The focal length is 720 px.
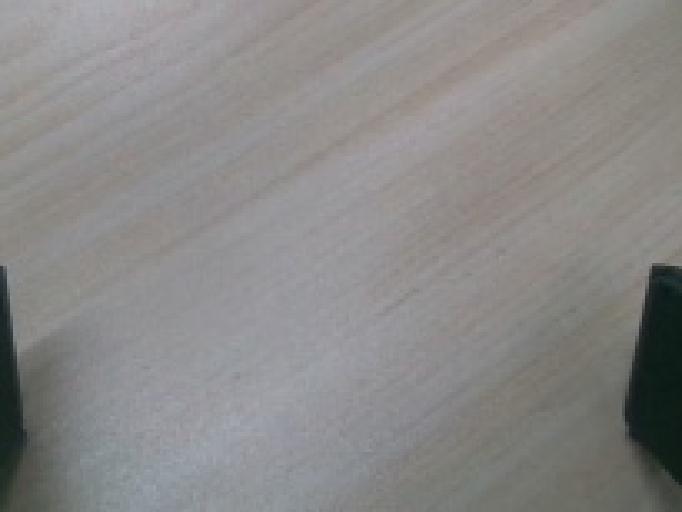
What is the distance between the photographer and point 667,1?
15.4 centimetres

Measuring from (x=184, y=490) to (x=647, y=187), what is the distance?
3.65 inches

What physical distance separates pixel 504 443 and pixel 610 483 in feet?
0.050

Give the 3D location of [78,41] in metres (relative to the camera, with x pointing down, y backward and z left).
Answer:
(-0.041, -0.133, 0.050)

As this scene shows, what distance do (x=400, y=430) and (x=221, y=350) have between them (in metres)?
0.029

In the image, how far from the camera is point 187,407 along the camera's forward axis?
0.104 metres

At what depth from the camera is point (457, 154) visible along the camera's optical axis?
0.131 meters

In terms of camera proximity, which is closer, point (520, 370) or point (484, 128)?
point (520, 370)

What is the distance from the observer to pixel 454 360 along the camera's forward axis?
0.369 feet

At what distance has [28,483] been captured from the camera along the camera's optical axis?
9.6 centimetres

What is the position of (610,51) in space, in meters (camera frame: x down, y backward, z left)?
(-0.039, -0.146, -0.051)

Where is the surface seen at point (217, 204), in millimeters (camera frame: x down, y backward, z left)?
(-9, -120, 21)

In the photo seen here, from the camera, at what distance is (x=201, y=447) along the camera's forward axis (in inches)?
4.00

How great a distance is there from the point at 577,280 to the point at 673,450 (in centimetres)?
3.7

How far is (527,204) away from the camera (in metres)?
0.127

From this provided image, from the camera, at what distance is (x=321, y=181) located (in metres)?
0.125

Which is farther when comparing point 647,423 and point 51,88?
point 51,88

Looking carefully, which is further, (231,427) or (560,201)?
(560,201)

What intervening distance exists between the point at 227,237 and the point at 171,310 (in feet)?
0.051

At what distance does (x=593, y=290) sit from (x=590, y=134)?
0.104 feet

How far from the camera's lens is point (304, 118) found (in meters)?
0.131
